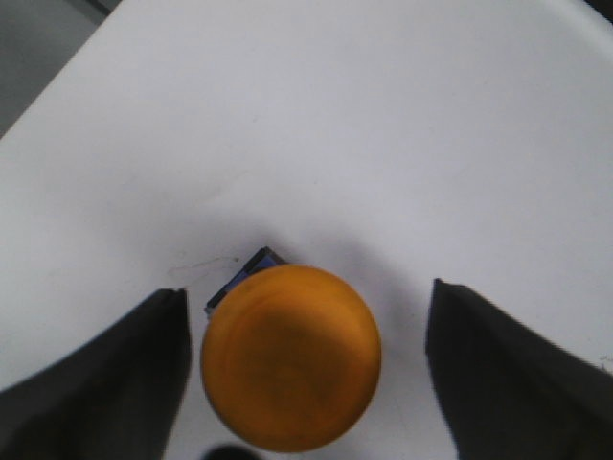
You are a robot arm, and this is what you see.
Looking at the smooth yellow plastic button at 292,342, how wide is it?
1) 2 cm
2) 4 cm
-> 2
